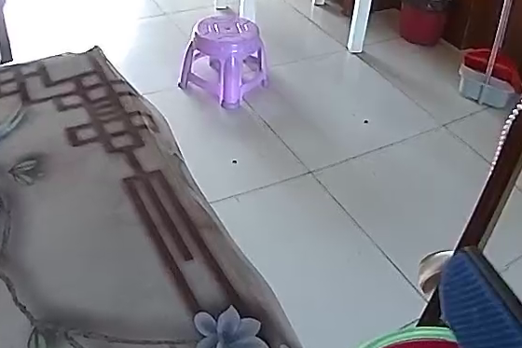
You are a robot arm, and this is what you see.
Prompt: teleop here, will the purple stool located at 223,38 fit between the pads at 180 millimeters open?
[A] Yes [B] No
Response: B

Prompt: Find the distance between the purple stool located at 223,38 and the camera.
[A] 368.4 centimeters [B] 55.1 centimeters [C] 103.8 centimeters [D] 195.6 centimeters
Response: D

